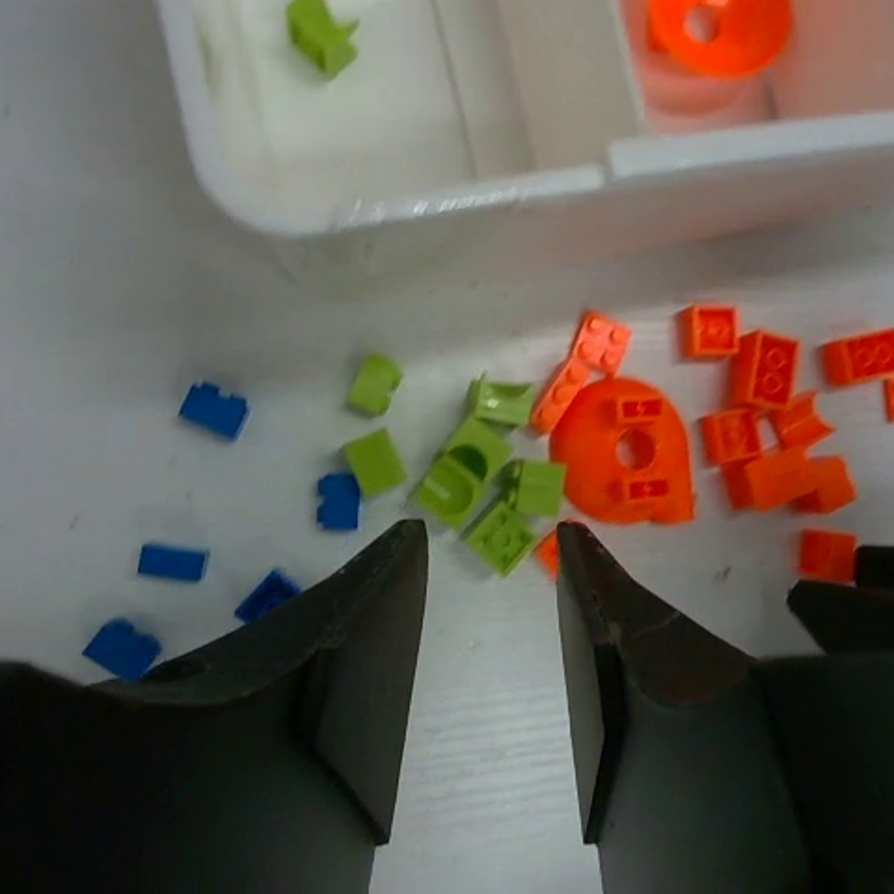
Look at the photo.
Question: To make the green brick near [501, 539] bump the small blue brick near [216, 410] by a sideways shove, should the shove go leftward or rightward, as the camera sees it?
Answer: leftward

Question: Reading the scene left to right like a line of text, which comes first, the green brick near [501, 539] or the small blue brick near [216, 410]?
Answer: the small blue brick

